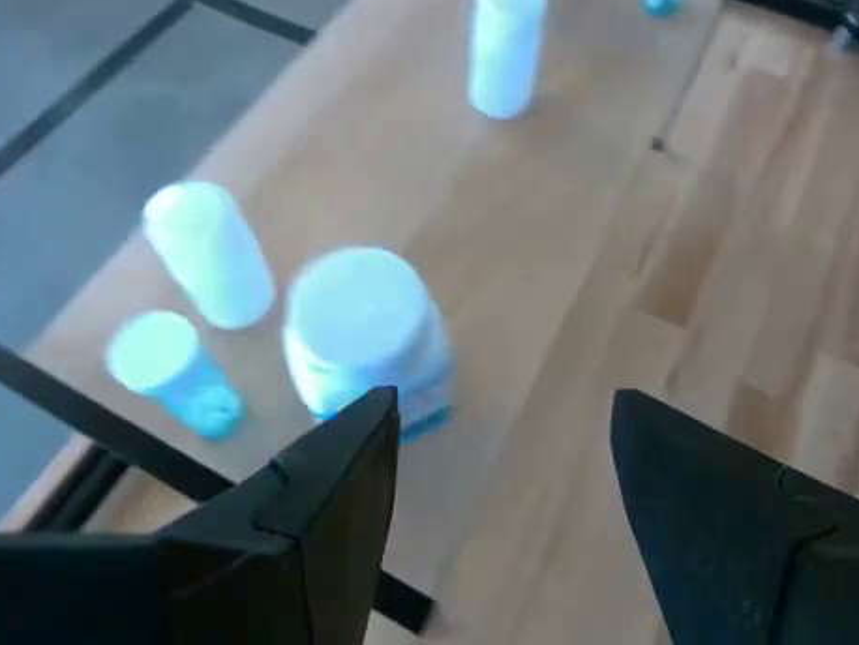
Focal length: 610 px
The object referred to as the white bottle at column 197, row 229 is roughly 6.3 centimeters long.
Width-wise, the white bottle at column 197, row 229 comes in at 3.5 centimeters.
Side to side, the width of the white cap at column 154, row 342 is about 2.7 centimeters.
The white cap at column 154, row 342 lies at roughly 18.7 centimeters from the camera.
From the viewpoint of this photo, the white bottle at column 197, row 229 is 21.0 centimeters away.
